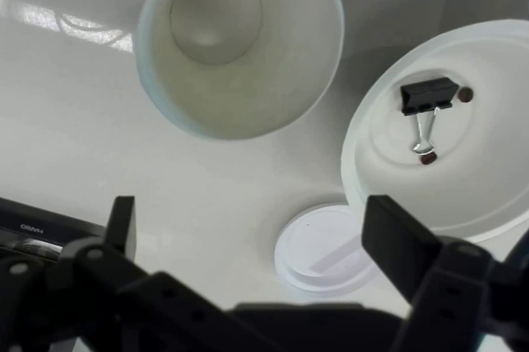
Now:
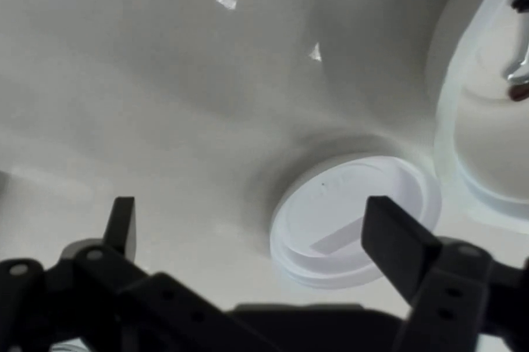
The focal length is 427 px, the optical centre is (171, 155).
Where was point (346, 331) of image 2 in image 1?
on the gripper
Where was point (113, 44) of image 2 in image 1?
[168, 152]
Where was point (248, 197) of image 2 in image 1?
[260, 235]
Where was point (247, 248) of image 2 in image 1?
[264, 270]
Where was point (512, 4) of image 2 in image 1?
[401, 110]
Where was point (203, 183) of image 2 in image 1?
[229, 227]
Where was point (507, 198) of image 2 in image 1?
hidden
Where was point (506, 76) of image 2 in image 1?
[412, 150]
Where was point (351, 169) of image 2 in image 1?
[324, 213]
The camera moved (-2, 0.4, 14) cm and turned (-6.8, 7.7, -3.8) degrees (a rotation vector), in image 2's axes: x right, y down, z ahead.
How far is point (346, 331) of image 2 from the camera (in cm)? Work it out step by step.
In image 1: it moves with the camera, so can't triangulate
Depth by eye ~ 8.9 cm
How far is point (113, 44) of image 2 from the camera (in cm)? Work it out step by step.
In image 1: (168, 152)
Lens distortion: small
Corrected for the turn = (168, 152) rotated by (6.8, -7.7, 3.8) degrees = (112, 99)
Shift in y = 99 - 44 = 55 px
Pixels from centre = 99 - 155 = -56 px
Depth = (focal length * move down - pixels from centre * move ahead) / shift = (427 * 0.4 - (-56) * 14) / 55 = (170.8 - (-784)) / 55 = 954.8 / 55 = 17.4 cm
